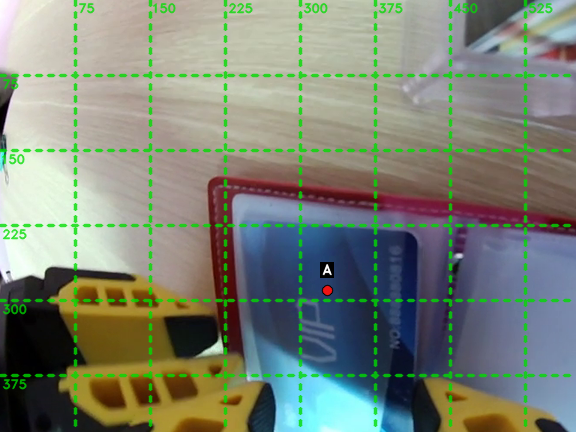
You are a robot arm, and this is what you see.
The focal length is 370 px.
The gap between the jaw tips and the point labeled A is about 30 millimetres.
